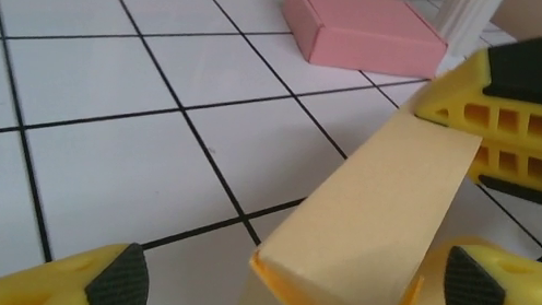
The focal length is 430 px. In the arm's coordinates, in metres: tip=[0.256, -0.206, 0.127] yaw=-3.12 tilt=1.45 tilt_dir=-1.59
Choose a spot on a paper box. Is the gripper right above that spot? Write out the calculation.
Paper box: pixel (333, 288)
Where the gripper would land: below the image
Gap right in the image: about 0.015 m
Gap up in the image: about 0.006 m
Image right, in the arm's axes = (cos(yaw), sin(yaw)) = (cos(-3.12), sin(-3.12)) = (-1.000, -0.022)
Image up, in the arm's axes = (-sin(yaw), cos(yaw)) = (0.022, -1.000)
Move = gap right * image right + gap up * image up = 0.015 * (-1.000, -0.022) + 0.006 * (0.022, -1.000) = (-0.015, -0.006) m
Goal = tip + move = (0.256, -0.206) + (-0.015, -0.006) = (0.241, -0.212) m
Length of the move = sqrt((-0.015)^2 + (-0.006)^2) = 0.016 m
Lined up (within 0.02 m)? 0.016 < 0.02, so yes
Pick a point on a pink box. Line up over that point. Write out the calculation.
Pink box: pixel (346, 28)
Where the gripper would land: below the image
Gap right in the image: about 0.074 m
Gap up in the image: about 0.322 m
Image right, in the arm's axes = (cos(yaw), sin(yaw)) = (cos(-3.12), sin(-3.12)) = (-1.000, -0.022)
Image up, in the arm's axes = (-sin(yaw), cos(yaw)) = (0.022, -1.000)
Move = gap right * image right + gap up * image up = 0.074 * (-1.000, -0.022) + 0.322 * (0.022, -1.000) = (-0.067, -0.324) m
Goal = tip + move = (0.256, -0.206) + (-0.067, -0.324) = (0.189, -0.530) m
Length of the move = sqrt((-0.067)^2 + (-0.324)^2) = 0.331 m
Already lined up (within 0.02 m)? 0.331 >= 0.02, so no
